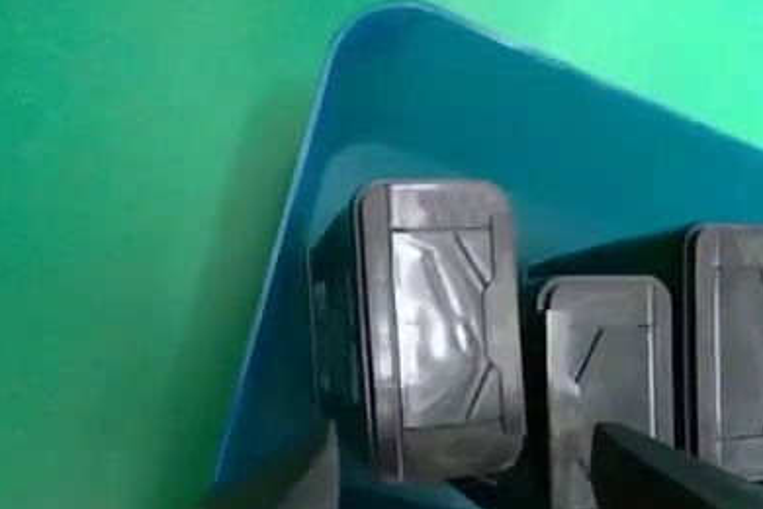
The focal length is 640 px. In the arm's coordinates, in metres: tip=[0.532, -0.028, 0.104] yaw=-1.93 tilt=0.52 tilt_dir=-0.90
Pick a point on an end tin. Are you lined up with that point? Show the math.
End tin: at (423, 323)
Spot straight below the gripper: (444, 437)
Gap right in the image ≈ -0.005 m
Gap up in the image ≈ 0.022 m
Image right, in the arm's axes = (cos(yaw), sin(yaw)) = (cos(-1.93), sin(-1.93)) = (-0.352, -0.936)
Image up, in the arm's axes = (-sin(yaw), cos(yaw)) = (0.936, -0.352)
Move = gap right · image right + gap up · image up = -0.005 · (-0.352, -0.936) + 0.022 · (0.936, -0.352) = (0.022, -0.003) m
Goal = tip + move = (0.532, -0.028) + (0.022, -0.003) = (0.554, -0.031) m
Distance to move = √(0.022² + (-0.003)²) = 0.022 m
Lined up (within 0.02 m)? 0.022 ≥ 0.02, so no
